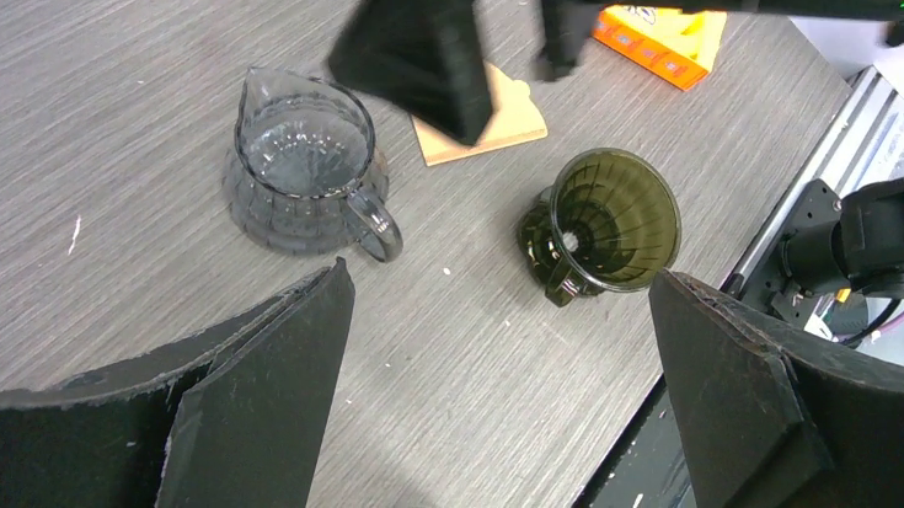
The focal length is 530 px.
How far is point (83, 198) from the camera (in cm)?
34.0
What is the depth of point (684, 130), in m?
0.530
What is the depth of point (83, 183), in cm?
34.3
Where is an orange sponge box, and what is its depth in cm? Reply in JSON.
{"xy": [669, 39], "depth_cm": 49.8}
